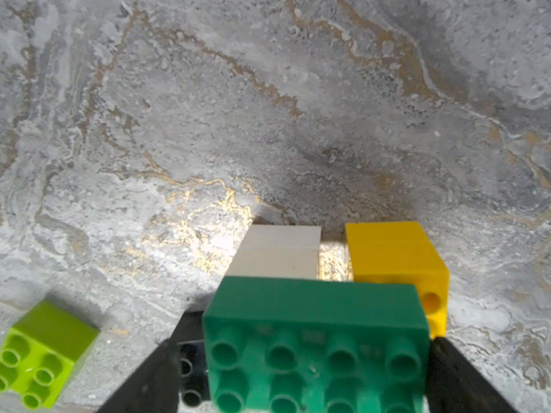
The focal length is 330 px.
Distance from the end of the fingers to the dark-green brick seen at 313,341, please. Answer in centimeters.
1.1 centimeters
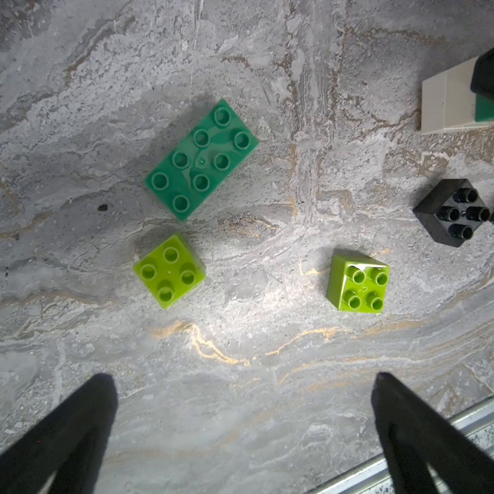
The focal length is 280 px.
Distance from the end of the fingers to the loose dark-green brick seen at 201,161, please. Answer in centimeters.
10.9 centimeters
